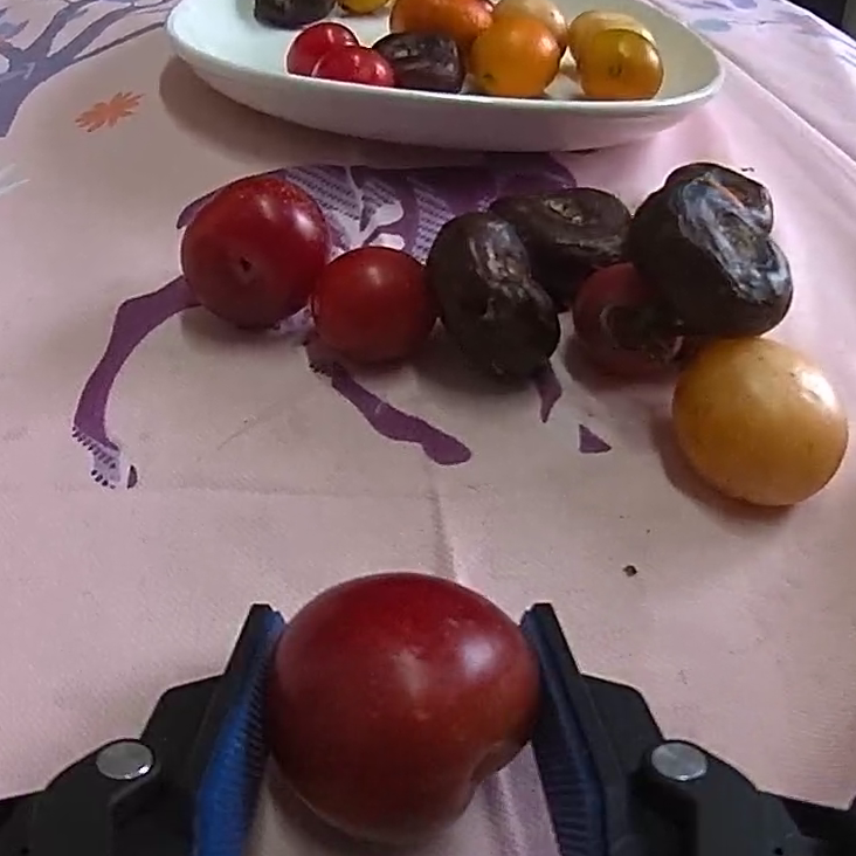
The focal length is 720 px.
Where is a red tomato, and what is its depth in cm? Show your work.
Location: (256, 250)
Opposite edges: (221, 316), (288, 182)
Span in pixels = √((288 − 221)² + (316 − 182)²) = 150 px
Actual span ≈ 3.8 cm
Distance = focal length × actual span ÷ span in pixels = 720 × 3.8 ÷ 150 = 18.2 cm
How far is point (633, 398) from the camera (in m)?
0.176
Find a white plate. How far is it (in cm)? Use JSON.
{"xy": [444, 118], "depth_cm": 21.4}
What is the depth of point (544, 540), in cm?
14.8
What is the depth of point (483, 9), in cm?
27.1
